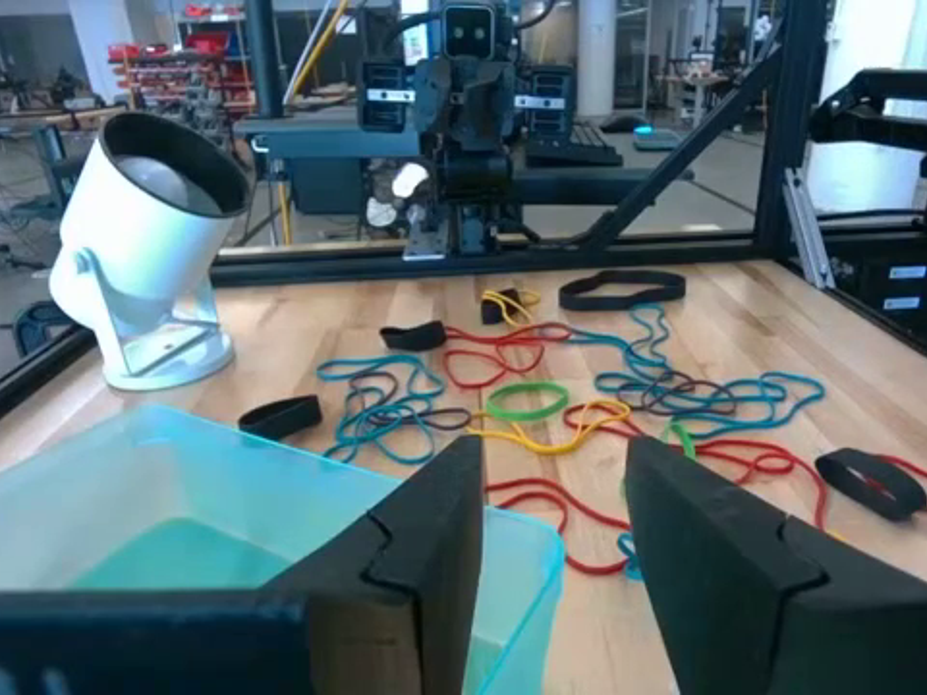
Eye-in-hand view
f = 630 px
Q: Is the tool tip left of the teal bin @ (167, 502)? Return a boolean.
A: False
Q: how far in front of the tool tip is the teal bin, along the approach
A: 22.9 centimeters
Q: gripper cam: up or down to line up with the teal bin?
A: Down
